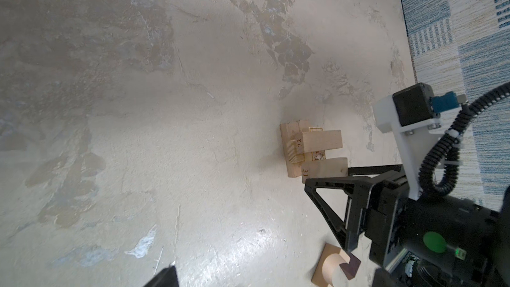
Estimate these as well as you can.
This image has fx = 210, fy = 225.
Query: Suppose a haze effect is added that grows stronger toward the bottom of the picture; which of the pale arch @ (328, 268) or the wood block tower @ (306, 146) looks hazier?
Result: the pale arch
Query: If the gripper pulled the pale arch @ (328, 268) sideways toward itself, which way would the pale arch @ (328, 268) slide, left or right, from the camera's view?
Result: left
